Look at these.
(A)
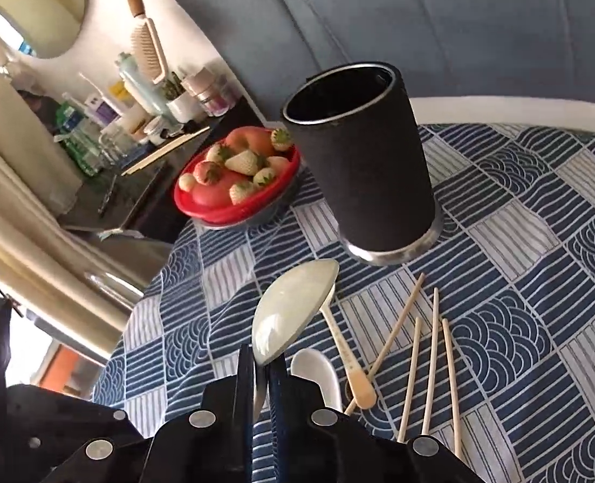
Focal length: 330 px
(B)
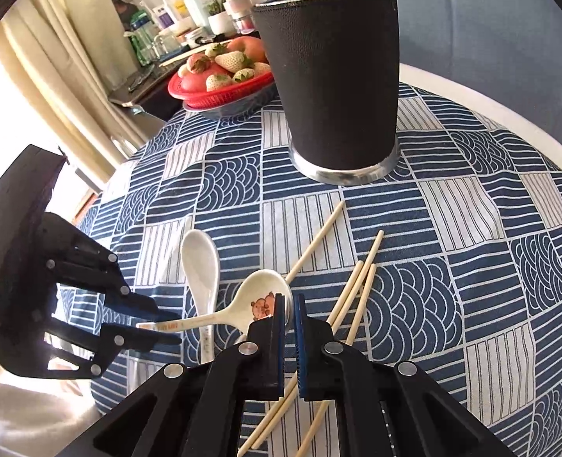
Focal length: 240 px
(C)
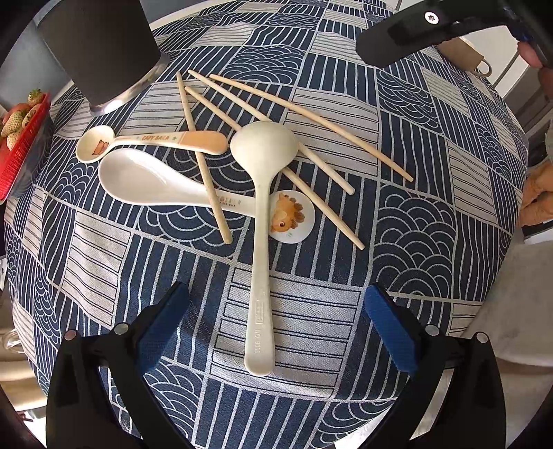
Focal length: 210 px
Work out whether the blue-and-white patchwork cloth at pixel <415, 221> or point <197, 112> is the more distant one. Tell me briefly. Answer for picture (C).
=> Point <197, 112>, by depth.
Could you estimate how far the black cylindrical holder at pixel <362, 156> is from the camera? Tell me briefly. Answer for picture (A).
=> Approximately 0.237 metres.
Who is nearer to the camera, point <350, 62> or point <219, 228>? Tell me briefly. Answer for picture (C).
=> I'd say point <219, 228>.
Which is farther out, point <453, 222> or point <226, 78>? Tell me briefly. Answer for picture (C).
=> Point <226, 78> is the more distant one.
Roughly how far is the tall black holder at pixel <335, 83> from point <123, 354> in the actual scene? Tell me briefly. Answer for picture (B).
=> ~0.297 metres
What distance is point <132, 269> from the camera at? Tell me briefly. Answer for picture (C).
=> The depth is 0.113 metres.
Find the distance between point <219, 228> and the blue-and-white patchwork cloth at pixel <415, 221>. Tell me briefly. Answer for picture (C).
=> Best guess: 0.125 metres.
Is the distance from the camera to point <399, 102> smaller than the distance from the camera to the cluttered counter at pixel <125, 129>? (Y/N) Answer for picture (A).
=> Y
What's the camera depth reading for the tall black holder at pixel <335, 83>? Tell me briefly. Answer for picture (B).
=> Maybe 0.135 metres.
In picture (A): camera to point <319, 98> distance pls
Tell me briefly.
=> The depth is 0.290 metres.
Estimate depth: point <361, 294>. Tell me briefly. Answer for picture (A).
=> Maybe 0.309 metres.
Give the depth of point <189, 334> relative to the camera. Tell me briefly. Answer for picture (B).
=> Looks like 0.175 metres.
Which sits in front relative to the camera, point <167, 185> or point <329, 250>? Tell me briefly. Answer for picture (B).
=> The nearer one is point <329, 250>.
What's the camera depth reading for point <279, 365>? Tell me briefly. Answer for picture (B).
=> It's 0.072 metres away.
